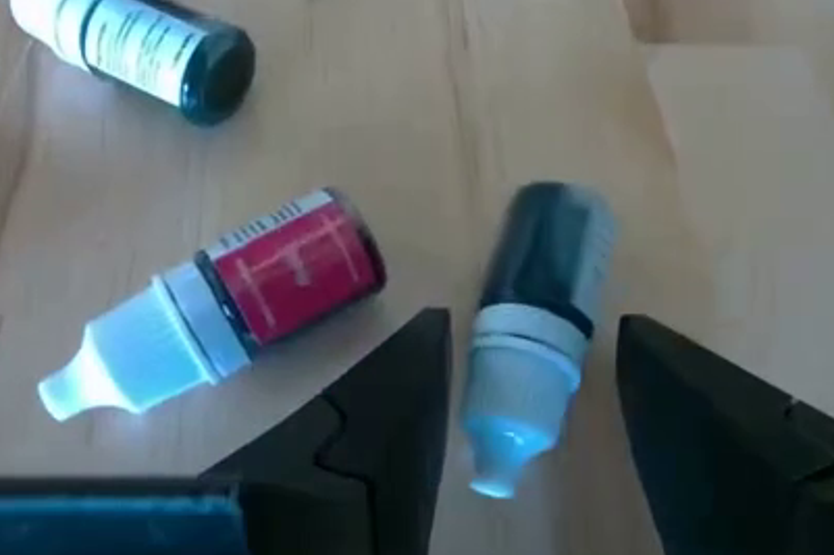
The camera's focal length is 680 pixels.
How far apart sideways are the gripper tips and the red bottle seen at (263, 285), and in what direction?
4.2cm to the left, roughly.
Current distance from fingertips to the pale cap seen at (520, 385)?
Estimated at 1.2cm.
